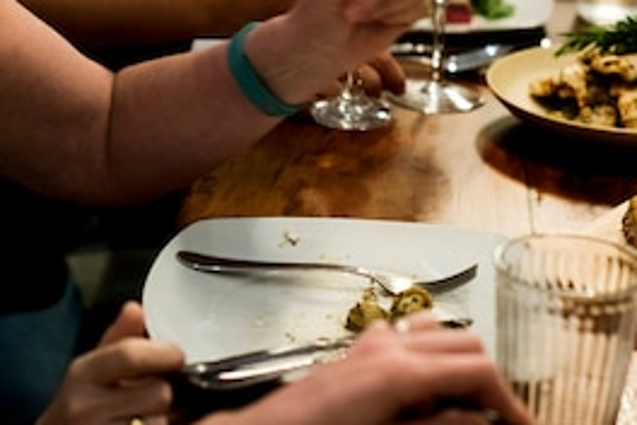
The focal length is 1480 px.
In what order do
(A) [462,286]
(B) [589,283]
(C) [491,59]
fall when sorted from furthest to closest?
(C) [491,59] > (A) [462,286] > (B) [589,283]

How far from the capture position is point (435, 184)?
1.60 meters

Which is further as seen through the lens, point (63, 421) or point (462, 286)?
point (462, 286)

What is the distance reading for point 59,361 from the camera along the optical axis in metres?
2.01

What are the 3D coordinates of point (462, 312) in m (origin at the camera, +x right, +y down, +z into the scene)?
(0.12, 0.09, 1.30)

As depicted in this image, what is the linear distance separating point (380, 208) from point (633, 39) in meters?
0.41

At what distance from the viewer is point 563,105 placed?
1706mm

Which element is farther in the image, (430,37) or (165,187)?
(430,37)

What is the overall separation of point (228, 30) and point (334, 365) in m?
0.97

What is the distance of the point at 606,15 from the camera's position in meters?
2.09

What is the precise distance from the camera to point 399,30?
1504 mm

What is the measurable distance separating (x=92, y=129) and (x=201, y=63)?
0.48 ft

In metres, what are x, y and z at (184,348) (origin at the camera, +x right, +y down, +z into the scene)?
(-0.11, 0.11, 1.24)

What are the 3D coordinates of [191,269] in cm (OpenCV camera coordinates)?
(-12, 5, 136)

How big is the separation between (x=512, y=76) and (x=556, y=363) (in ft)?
2.49

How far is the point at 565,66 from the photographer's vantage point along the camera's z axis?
5.91ft

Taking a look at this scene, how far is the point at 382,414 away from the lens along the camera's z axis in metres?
0.98

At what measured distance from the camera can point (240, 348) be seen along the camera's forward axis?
124 cm

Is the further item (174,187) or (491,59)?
(491,59)

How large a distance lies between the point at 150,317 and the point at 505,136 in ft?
2.00

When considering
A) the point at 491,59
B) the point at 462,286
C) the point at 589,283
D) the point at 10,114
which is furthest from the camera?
the point at 491,59

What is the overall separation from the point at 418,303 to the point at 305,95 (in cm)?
33

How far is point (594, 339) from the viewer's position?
1.05 meters
